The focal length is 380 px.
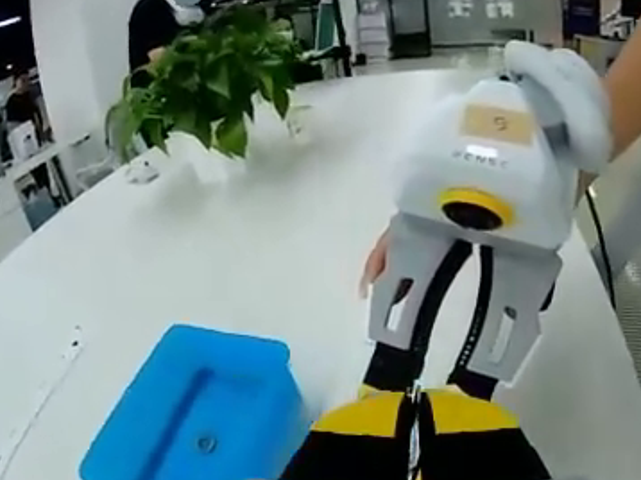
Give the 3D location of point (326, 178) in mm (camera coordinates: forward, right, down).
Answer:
(653, 10, -107)

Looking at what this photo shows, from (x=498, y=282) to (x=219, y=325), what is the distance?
0.300m

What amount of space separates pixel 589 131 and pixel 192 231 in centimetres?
56.5

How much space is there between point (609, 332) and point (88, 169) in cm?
277.2

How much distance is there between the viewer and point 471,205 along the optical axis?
0.122 meters

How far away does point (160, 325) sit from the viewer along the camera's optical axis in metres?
0.399

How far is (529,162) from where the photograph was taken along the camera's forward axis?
0.108m

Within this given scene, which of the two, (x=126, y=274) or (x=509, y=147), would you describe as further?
(x=126, y=274)

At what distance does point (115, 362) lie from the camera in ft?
1.175

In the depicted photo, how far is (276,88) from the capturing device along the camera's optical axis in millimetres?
639

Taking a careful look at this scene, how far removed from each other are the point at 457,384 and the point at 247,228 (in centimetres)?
44.0

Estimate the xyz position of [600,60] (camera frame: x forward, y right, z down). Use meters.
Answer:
(3.150, 3.177, -2.157)

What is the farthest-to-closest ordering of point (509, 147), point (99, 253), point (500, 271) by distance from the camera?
point (99, 253)
point (500, 271)
point (509, 147)

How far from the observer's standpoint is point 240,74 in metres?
0.591

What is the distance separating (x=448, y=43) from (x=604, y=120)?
5.819 meters

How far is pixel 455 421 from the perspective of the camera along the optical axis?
0.087 m

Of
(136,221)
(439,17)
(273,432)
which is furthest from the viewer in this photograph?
(439,17)

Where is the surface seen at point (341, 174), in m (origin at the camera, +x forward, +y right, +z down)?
(0.654, 0.035, -0.114)

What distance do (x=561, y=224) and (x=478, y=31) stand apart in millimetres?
5857

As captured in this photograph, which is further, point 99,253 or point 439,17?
point 439,17

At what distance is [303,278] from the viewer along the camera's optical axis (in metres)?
0.421

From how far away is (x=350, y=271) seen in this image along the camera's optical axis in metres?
0.413

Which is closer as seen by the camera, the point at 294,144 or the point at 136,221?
the point at 136,221
